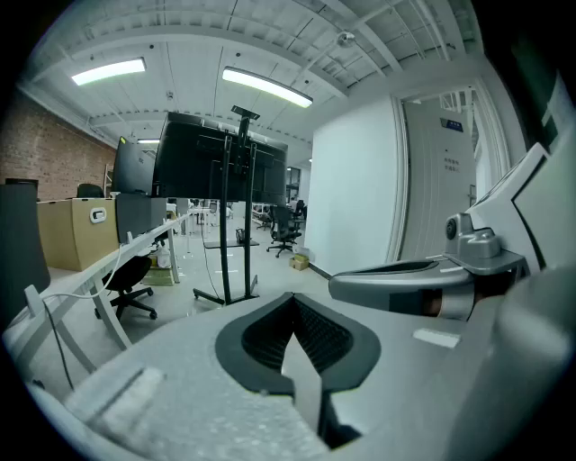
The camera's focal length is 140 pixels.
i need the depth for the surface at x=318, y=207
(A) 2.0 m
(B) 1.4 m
(A)
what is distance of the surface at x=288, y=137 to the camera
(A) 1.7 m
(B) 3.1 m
(B)
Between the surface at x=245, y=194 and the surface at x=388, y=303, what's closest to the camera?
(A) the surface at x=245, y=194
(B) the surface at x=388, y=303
(B)
